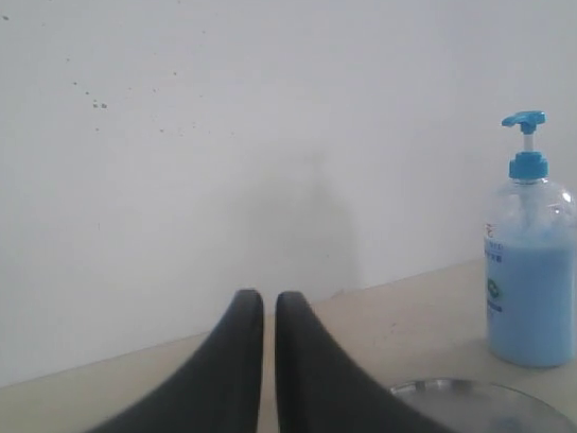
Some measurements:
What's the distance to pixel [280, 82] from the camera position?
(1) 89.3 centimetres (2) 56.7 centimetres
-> (2) 56.7 centimetres
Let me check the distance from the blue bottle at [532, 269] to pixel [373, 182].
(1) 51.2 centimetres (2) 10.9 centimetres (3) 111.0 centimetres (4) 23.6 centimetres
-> (4) 23.6 centimetres
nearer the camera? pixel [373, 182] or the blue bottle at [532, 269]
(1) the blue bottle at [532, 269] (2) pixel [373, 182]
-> (1) the blue bottle at [532, 269]
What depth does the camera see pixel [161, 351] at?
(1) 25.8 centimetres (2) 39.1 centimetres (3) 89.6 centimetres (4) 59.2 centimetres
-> (4) 59.2 centimetres
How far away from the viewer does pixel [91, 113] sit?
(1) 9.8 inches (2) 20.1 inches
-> (2) 20.1 inches
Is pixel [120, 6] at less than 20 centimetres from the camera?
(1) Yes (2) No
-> (2) No
